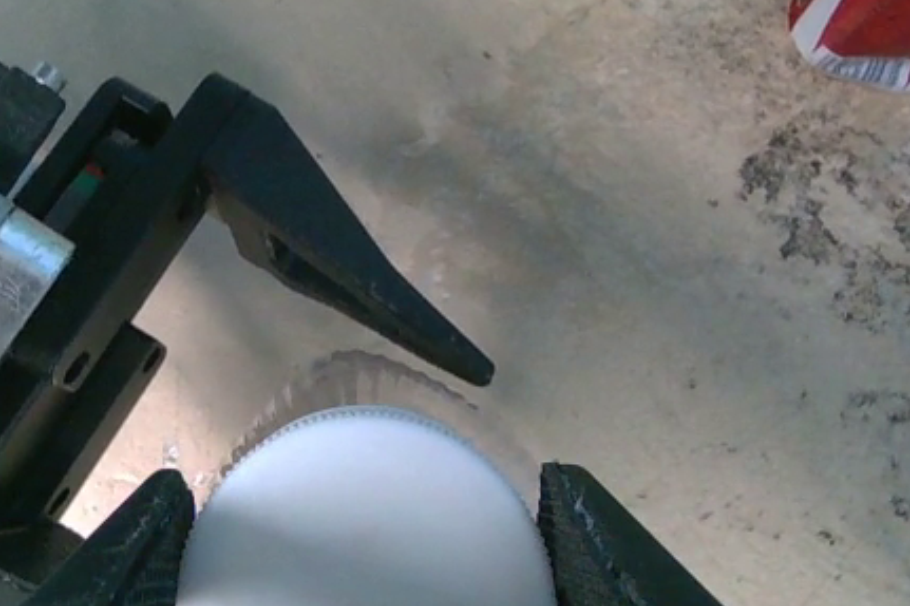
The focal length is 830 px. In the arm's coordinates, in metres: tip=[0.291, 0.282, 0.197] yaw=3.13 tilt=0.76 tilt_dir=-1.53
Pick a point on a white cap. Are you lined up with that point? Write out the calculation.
White cap: pixel (368, 581)
Spot straight below the gripper: (369, 511)
Offset right in the picture ~ 0.000 m
Offset up in the picture ~ -0.005 m
Picture right, in the arm's axes = (cos(yaw), sin(yaw)) = (cos(3.13), sin(3.13)) = (-1.000, 0.012)
Picture up, in the arm's axes = (-sin(yaw), cos(yaw)) = (-0.012, -1.000)
Move = offset right * picture right + offset up * picture up = 0.000 * (-1.000, 0.012) + (-0.005) * (-0.012, -1.000) = (0.000, 0.005) m
New position = tip + move = (0.291, 0.282) + (0.000, 0.005) = (0.291, 0.287) m
Length of the move = sqrt(0.000**2 + 0.005**2) = 0.005 m
Lined up (within 0.02 m)? 0.005 < 0.02, so yes
